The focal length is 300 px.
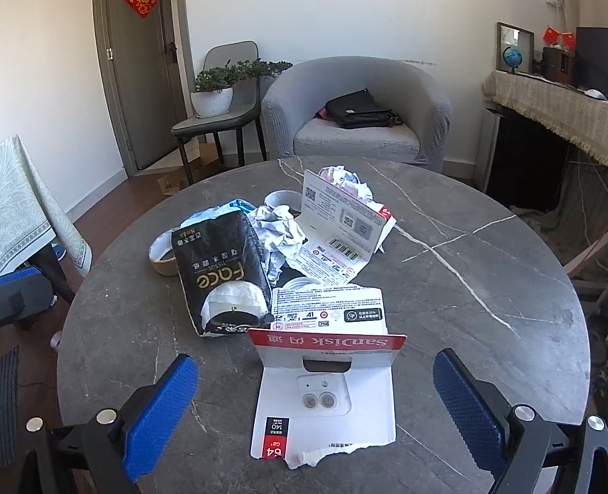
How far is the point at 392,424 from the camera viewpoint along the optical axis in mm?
128

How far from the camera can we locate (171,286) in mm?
231

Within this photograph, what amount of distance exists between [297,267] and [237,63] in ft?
5.059

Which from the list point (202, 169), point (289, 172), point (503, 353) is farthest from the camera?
point (202, 169)

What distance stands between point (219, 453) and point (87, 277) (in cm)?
24.2

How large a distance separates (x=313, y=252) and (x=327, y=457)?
0.498ft

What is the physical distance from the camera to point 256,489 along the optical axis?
106 millimetres

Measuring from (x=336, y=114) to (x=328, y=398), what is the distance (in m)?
1.263

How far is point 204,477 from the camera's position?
110 mm

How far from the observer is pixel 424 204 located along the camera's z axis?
0.308 m

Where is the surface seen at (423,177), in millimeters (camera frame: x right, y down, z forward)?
(159, -95, 366)

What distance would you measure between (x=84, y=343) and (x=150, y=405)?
17.9cm

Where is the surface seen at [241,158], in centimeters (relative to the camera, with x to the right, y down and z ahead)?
(-30.3, -43.5, 137.0)

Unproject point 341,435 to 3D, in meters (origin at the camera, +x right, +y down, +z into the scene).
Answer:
(0.018, 0.095, 0.127)

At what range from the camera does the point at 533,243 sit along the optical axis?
0.238 meters

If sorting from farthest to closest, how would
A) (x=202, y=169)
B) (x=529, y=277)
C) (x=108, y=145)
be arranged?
(x=108, y=145) → (x=202, y=169) → (x=529, y=277)

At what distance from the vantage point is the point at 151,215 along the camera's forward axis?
344 millimetres

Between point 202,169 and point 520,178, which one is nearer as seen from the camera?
point 520,178

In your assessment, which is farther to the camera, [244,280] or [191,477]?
[244,280]

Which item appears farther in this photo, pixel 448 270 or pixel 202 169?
pixel 202 169

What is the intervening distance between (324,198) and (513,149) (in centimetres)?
145.0

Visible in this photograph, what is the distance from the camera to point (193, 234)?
185 mm

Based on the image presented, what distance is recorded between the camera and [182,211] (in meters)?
0.340
